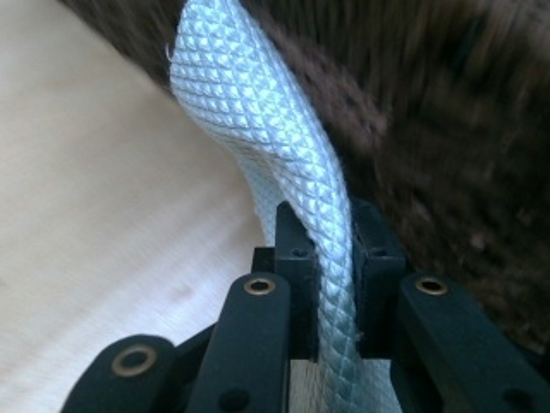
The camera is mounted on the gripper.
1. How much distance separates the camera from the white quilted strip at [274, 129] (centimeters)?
8.6 centimeters.
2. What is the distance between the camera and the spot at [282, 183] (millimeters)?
91 millimeters.
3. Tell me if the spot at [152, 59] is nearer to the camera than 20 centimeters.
Yes.
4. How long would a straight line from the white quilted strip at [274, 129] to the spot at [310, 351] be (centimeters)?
5.0 centimeters.
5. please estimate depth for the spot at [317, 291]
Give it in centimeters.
8.2 centimeters.
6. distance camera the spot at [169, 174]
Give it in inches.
6.7 inches.
